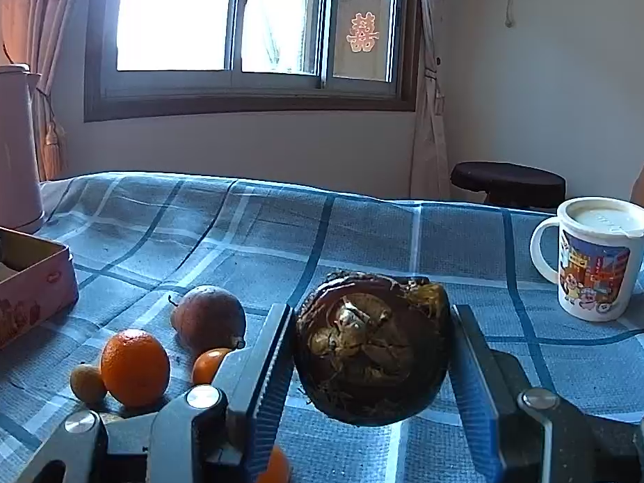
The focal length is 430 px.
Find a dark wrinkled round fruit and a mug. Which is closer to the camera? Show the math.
Dark wrinkled round fruit: pixel (371, 342), depth ≈ 9.7 cm
Mug: pixel (604, 235), depth ≈ 31.8 cm
Comparison: 9.7 < 31.8
Closer to the camera: dark wrinkled round fruit
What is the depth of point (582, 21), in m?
2.042
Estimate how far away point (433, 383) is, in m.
0.101
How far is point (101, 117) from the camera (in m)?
1.117
